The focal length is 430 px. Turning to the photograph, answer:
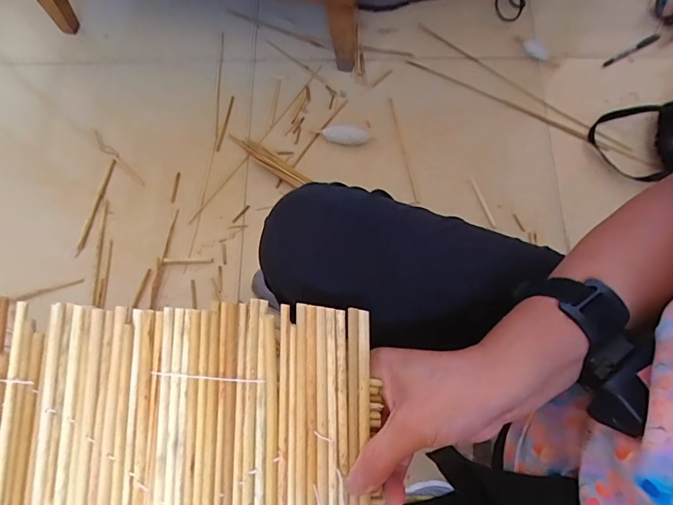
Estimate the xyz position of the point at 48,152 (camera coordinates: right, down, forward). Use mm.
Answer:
(-1162, -401, 1734)

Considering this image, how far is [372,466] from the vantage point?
24.8 centimetres

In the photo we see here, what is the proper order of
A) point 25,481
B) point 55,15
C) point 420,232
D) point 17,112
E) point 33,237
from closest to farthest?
1. point 25,481
2. point 420,232
3. point 33,237
4. point 55,15
5. point 17,112

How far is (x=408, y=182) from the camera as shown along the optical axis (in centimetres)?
84.7

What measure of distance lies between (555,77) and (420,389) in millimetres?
908

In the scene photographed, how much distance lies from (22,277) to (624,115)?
1191 mm

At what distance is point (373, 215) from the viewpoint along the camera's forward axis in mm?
320

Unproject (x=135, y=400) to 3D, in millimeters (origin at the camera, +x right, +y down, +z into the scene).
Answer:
(-121, 89, 258)

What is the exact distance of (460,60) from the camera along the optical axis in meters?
0.926

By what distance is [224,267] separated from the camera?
0.785 meters

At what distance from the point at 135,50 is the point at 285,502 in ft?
3.397

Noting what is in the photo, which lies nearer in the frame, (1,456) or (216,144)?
(1,456)

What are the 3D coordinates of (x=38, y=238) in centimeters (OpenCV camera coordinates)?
(-54.4, -2.5, 78.6)

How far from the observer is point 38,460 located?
248 mm

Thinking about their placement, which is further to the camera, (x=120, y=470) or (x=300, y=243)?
(x=300, y=243)

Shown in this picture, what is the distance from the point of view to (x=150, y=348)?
26.3 centimetres

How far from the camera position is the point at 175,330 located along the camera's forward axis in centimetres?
26.7

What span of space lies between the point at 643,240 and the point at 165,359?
32.2 cm

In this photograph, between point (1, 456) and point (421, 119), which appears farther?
point (421, 119)

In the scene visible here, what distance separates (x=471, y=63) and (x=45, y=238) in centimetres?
91.7

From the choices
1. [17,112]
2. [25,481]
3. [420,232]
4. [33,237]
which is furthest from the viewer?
[17,112]

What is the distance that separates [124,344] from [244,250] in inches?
21.37

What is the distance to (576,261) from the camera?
0.296 metres
